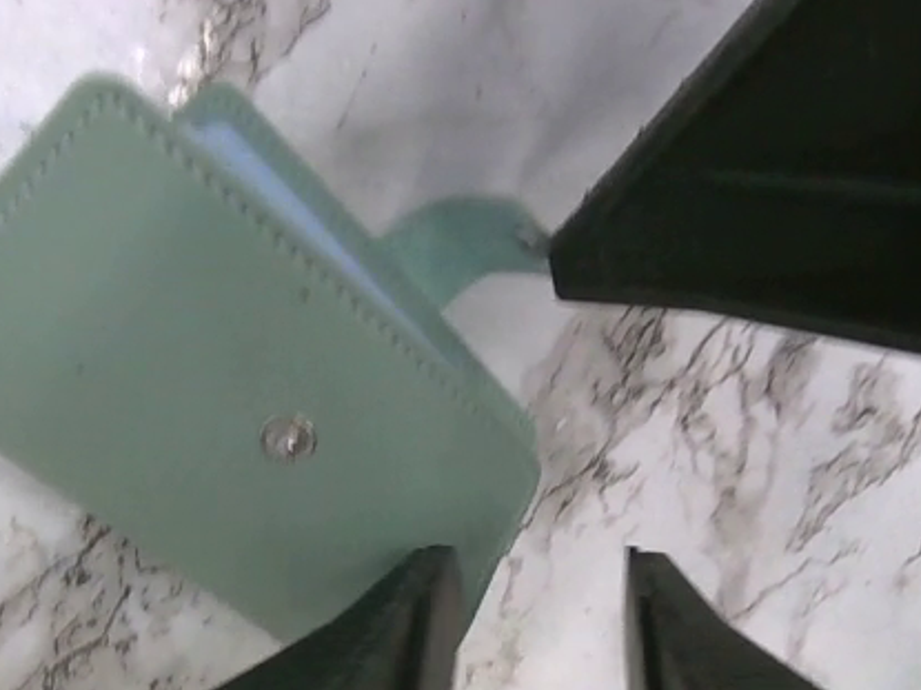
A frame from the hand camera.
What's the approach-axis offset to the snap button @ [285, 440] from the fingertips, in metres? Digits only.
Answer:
0.011
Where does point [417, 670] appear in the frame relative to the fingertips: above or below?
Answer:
below
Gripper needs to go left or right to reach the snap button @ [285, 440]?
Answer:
left
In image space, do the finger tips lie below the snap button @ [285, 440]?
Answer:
yes
